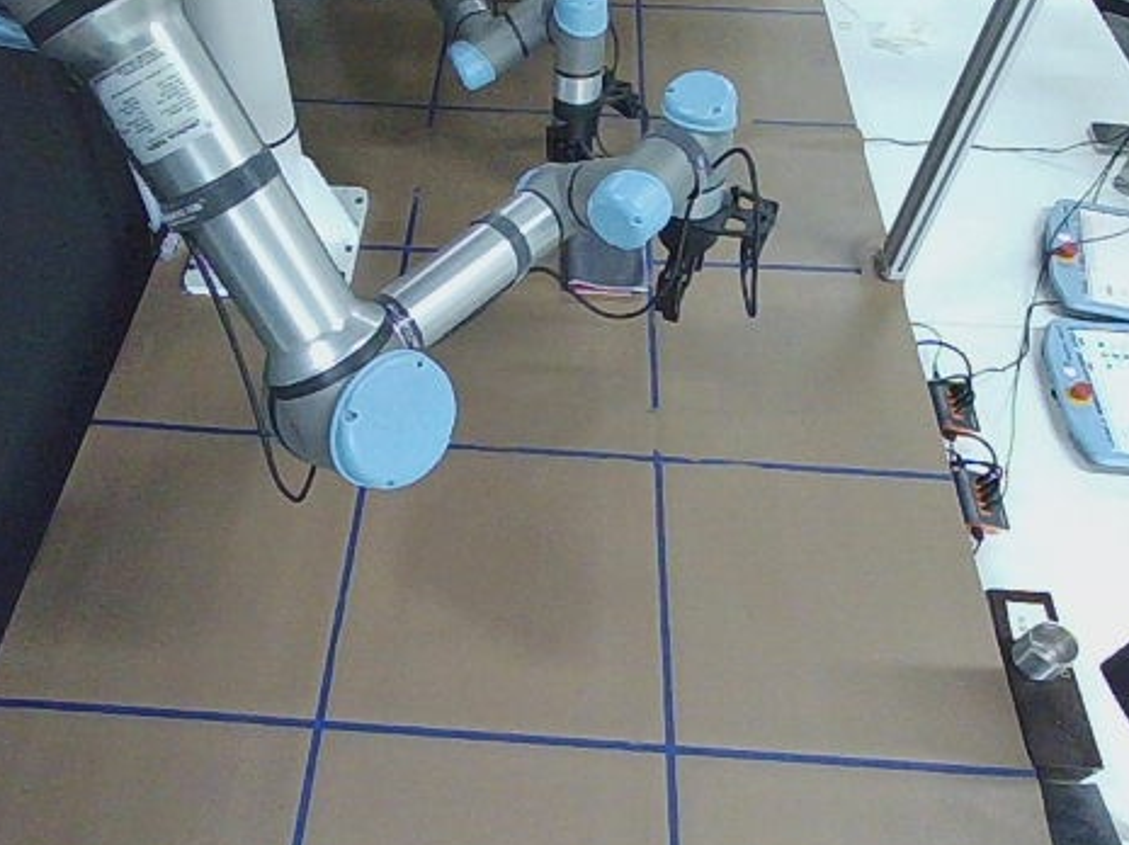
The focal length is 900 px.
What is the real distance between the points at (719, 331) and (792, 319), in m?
0.118
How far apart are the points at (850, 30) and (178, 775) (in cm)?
210.2
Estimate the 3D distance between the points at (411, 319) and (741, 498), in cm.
54.8
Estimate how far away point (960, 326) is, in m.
1.531
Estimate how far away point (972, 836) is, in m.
0.954
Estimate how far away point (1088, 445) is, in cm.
135.0
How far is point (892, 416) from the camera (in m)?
1.282
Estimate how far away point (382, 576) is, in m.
1.135
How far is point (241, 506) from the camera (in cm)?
119.3
